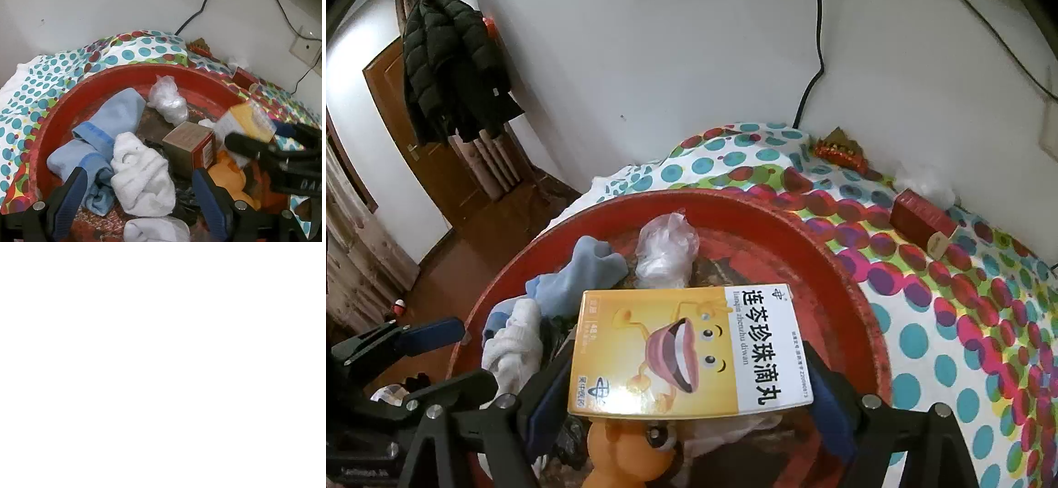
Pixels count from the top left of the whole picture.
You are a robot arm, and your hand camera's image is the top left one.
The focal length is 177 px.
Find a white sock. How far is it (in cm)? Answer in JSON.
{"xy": [140, 178], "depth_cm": 13.1}
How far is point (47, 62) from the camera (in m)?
0.517
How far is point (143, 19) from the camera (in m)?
0.396
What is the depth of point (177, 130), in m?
0.193
